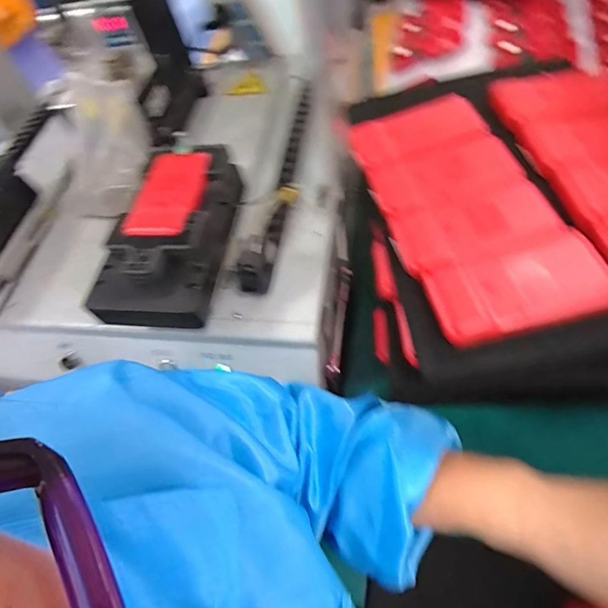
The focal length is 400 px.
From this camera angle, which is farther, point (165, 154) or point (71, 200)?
point (71, 200)

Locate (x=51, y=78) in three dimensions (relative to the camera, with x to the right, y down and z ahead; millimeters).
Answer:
(-505, -452, 798)

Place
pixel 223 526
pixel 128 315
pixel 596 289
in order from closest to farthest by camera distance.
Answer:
pixel 223 526 < pixel 596 289 < pixel 128 315

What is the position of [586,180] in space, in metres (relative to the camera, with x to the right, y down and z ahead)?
(0.236, -0.104, 0.333)

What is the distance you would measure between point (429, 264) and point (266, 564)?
9.55 inches

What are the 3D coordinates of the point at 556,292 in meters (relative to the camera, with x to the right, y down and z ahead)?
(0.178, -0.008, 0.282)

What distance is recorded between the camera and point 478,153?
1.198 ft

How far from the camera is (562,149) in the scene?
1.165ft

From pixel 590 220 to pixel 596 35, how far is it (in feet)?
1.66

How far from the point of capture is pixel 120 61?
52.6 cm

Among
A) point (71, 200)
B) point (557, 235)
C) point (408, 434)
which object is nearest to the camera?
point (557, 235)

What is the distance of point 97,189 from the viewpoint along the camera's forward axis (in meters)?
0.51

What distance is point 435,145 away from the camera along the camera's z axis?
0.38 meters

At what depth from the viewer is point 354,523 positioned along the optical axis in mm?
334

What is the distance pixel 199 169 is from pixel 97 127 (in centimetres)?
20.2

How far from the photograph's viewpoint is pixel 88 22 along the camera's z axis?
466 millimetres

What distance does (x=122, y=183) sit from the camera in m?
0.50

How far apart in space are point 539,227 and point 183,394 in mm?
298

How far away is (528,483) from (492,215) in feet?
0.67

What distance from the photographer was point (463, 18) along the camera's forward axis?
0.69 metres

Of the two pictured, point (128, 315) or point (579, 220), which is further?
point (128, 315)

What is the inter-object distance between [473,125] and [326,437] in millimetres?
328

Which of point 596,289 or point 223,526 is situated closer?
point 223,526
